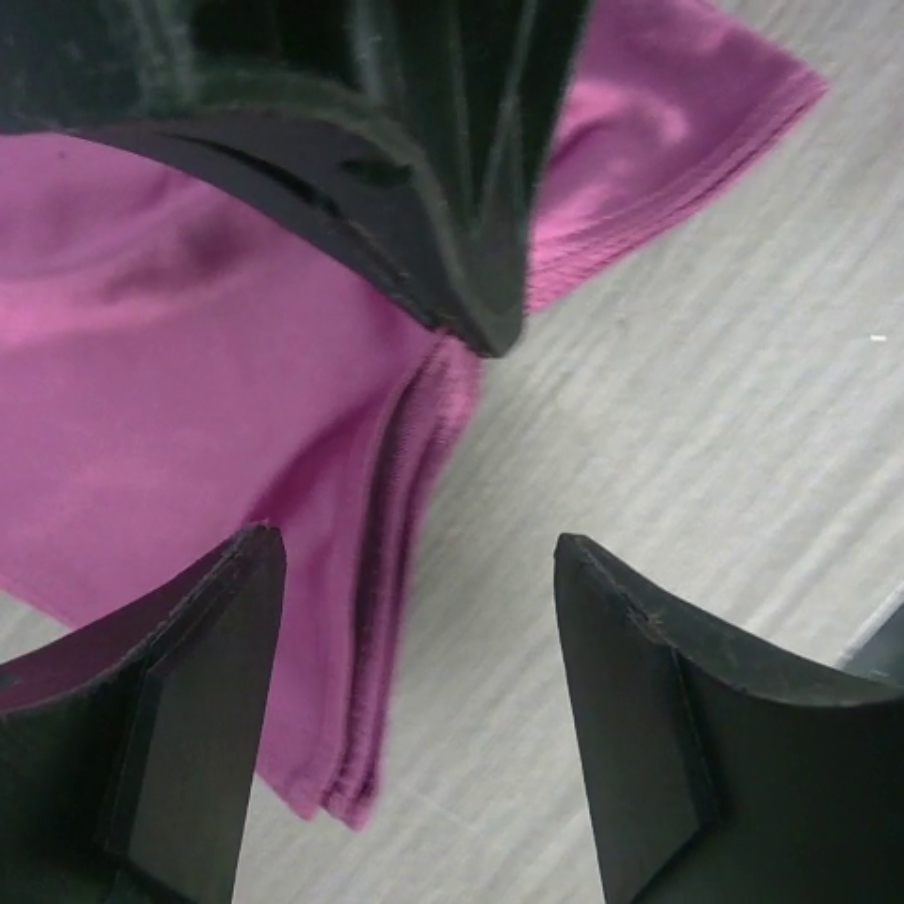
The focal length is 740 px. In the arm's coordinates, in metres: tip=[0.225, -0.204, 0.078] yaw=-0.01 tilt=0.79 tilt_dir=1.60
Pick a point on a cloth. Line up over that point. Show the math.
Cloth: at (98, 368)
Where the gripper would land: (428, 499)
Gap right in the picture ≈ -0.094 m
Gap up in the picture ≈ 0.038 m
Picture right, in the arm's axes = (cos(yaw), sin(yaw)) = (cos(-0.01), sin(-0.01)) = (1.000, -0.010)
Picture up, in the arm's axes = (-sin(yaw), cos(yaw)) = (0.010, 1.000)
Move = gap right × picture right + gap up × picture up = -0.094 × (1.000, -0.010) + 0.038 × (0.010, 1.000) = (-0.094, 0.039) m
New position = tip + move = (0.225, -0.204) + (-0.094, 0.039) = (0.131, -0.165) m
Length of the move = √((-0.094)² + 0.039²) = 0.102 m
Lined up already (within 0.02 m)? 0.102 ≥ 0.02, so no
